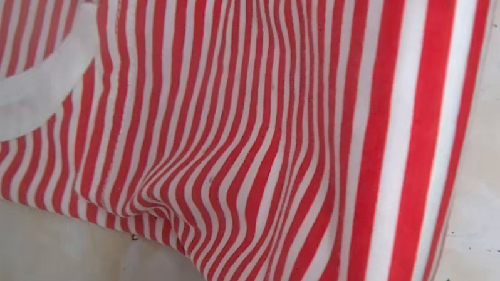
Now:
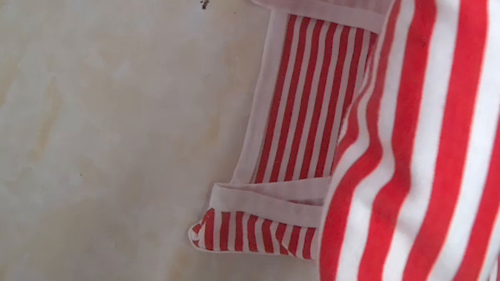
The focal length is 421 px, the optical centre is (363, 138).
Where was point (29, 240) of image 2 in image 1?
out of view
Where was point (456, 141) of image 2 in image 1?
moved
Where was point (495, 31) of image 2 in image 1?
moved
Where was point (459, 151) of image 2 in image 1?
moved
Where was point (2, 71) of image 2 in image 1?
out of view
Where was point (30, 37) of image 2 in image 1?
out of view
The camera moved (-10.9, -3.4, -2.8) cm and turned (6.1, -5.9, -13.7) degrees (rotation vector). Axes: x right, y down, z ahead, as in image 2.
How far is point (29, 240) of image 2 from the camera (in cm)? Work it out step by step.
Same point in image 1: out of view, so can't triangulate
Depth by eye ≈ 29.1 cm
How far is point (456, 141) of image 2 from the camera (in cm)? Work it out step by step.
Same point in image 1: it moved, so can't triangulate
Depth by eye ≈ 8.6 cm
